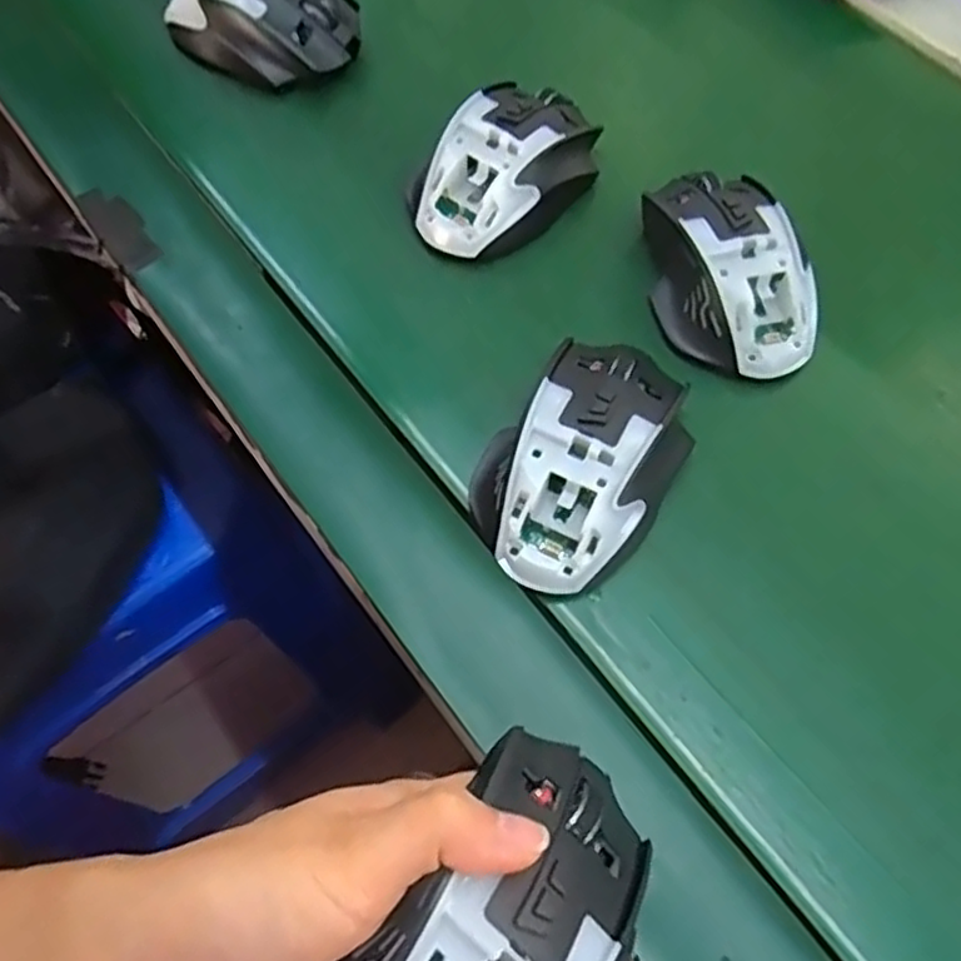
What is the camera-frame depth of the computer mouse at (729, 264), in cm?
37.4
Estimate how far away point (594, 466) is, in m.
0.310
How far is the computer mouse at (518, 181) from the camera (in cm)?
40.2
